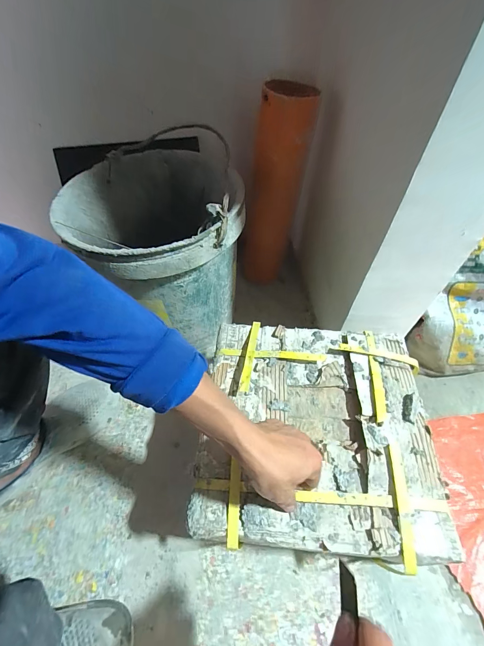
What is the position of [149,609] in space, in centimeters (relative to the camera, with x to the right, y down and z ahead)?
(-13.0, 40.5, 41.8)

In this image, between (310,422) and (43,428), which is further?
(43,428)

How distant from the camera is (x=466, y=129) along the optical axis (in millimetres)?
297

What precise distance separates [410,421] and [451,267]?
24.8cm

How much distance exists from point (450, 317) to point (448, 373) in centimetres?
13.1

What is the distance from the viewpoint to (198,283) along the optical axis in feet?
1.630

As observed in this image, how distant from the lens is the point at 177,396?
249 millimetres

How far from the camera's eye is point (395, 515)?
1.133ft

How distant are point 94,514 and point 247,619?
0.280m

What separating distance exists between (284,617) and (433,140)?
0.620 meters

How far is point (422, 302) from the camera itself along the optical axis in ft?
1.734

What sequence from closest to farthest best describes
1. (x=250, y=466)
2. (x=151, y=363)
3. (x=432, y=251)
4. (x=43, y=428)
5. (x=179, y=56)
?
(x=151, y=363) < (x=250, y=466) < (x=179, y=56) < (x=432, y=251) < (x=43, y=428)

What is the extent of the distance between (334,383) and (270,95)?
48.3 centimetres

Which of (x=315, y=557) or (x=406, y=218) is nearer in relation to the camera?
(x=406, y=218)

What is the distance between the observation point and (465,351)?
639mm

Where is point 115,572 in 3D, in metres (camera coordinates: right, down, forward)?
(-0.191, 0.375, 0.444)

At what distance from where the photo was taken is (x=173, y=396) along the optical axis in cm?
24.8

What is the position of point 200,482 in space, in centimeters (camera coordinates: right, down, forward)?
(-5.2, 20.2, 37.3)

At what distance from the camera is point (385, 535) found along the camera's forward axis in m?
0.333

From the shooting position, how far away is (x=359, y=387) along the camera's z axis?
17.04 inches

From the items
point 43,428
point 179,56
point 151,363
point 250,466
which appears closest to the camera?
point 151,363

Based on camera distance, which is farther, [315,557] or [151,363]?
[315,557]

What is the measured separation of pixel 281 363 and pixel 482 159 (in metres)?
0.347
